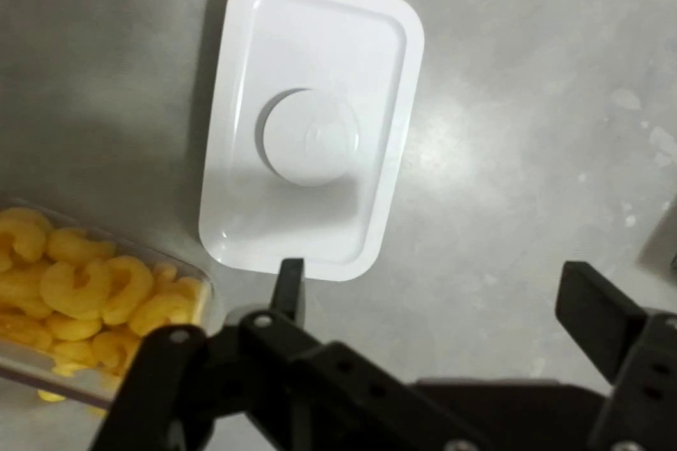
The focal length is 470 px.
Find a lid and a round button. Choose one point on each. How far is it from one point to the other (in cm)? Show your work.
Lid: pixel (323, 47), depth ≈ 24.8 cm
Round button: pixel (311, 130), depth ≈ 25.1 cm
Gap in the image plane ≈ 4.4 cm
Depth gap = 25.1 - 24.8 = 0.3 cm
Distance = sqrt(gap in the image plane^2 + depth gap^2) = sqrt(4.4^2 + 0.3^2) = 4.4 cm
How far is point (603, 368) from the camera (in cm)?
13.4
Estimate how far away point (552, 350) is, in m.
0.36
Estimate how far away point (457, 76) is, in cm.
29.3
